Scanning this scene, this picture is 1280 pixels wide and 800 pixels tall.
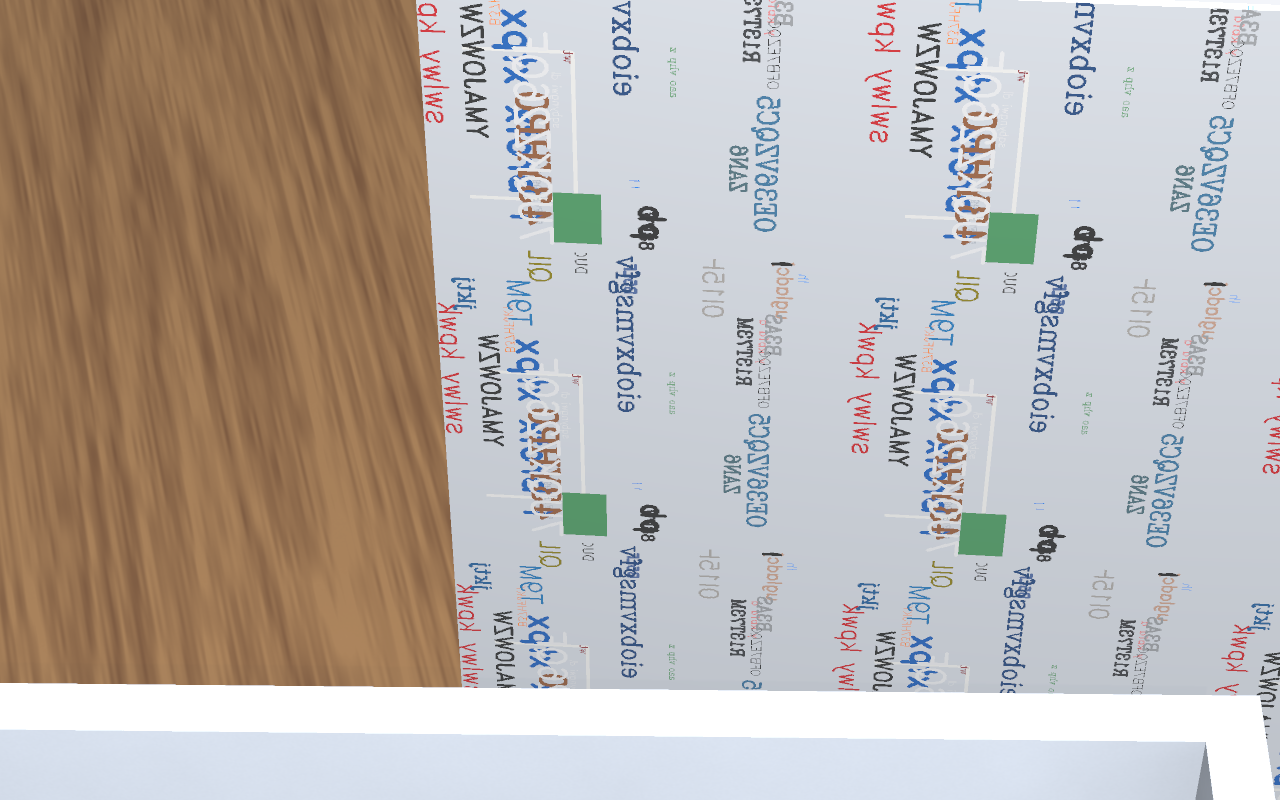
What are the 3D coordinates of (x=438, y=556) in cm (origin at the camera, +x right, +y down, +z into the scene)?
(-5.7, 4.4, 93.2)

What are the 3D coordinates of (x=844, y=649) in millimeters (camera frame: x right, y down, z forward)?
(47, 57, 753)

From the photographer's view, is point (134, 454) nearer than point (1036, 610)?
No

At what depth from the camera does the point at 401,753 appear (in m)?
0.67

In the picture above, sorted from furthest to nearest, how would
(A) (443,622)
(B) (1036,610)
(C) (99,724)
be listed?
1. (A) (443,622)
2. (B) (1036,610)
3. (C) (99,724)

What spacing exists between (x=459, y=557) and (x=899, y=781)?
12.2cm

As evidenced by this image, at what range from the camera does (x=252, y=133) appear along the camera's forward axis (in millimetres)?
1062

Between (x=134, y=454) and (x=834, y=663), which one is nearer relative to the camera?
(x=834, y=663)

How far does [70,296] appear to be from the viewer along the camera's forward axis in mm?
1008

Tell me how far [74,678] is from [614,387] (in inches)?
10.32

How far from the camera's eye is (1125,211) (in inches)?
25.76

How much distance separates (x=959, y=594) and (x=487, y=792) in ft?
0.40

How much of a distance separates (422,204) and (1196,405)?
398 millimetres

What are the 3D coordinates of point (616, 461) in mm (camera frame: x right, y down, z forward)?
(-5, 13, 715)

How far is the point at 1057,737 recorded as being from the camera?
0.67m

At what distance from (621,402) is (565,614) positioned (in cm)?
7.0

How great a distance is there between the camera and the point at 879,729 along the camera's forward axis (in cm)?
66.8

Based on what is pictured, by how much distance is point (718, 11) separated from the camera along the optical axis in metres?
0.63

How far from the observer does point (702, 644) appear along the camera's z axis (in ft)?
2.48

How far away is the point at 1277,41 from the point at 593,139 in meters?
0.13

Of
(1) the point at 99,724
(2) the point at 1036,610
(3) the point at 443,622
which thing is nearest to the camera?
(1) the point at 99,724

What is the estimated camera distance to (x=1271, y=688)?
0.75m

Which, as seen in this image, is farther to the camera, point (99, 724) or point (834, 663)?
point (834, 663)
